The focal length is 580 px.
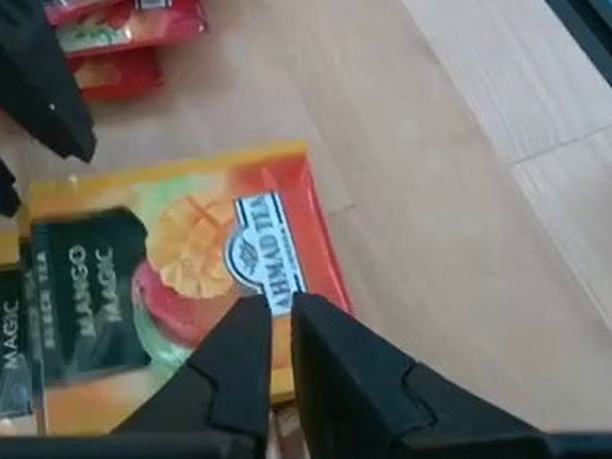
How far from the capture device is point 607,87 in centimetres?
19.5

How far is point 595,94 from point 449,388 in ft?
0.51

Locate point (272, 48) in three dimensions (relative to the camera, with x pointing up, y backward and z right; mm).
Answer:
(61, -192, -12)

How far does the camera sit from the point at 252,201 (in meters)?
0.15

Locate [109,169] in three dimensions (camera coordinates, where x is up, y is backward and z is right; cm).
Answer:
(1.9, -17.2, -6.2)

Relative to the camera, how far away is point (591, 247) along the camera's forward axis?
176mm

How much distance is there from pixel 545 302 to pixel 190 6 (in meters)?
0.14

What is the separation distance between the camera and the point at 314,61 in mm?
192

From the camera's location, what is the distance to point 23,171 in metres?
0.17

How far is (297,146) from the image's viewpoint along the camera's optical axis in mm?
164

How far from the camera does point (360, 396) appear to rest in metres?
0.07

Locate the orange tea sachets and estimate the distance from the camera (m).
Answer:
[153, 282], 0.139 m

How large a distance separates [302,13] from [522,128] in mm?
81

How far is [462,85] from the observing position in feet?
0.63

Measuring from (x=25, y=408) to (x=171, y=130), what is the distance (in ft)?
0.30

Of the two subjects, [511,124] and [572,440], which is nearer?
[572,440]

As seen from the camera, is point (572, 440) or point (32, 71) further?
point (32, 71)

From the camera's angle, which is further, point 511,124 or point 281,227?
point 511,124
